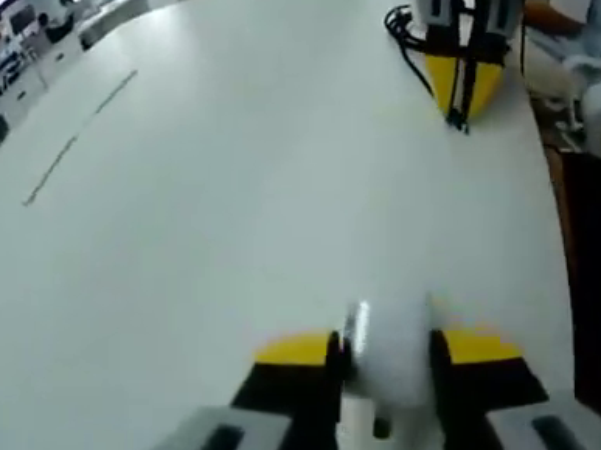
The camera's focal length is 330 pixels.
Estimate how far from the lens point [114, 284] is. (in centimeters) No need to be exact.
Answer: 22
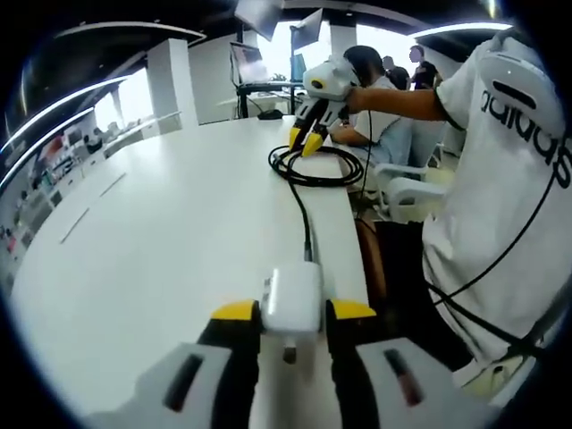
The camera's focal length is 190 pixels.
Estimate how far from the lens point [323, 179] is. (in centimeters) No need to be exact.
Answer: 26
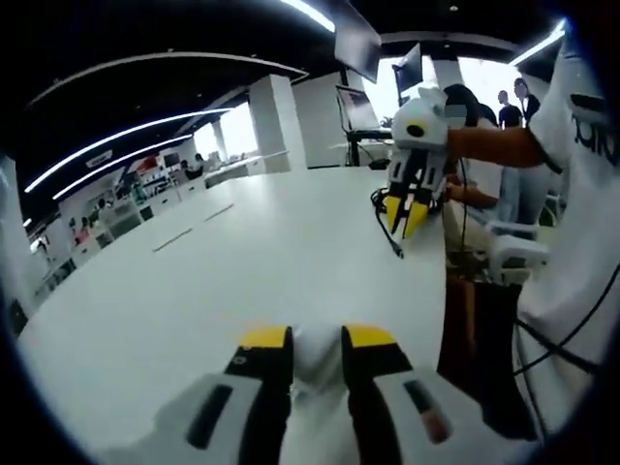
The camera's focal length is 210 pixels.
Estimate how far from the lens point [412, 173] is. (in centimeters) No need to be exact.
Answer: 26
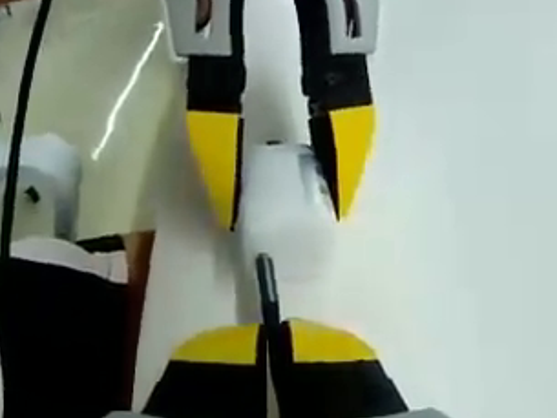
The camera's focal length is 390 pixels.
Estimate how far from the lens point [384, 323] is. (in centimeters) No need to be exact.
Answer: 14
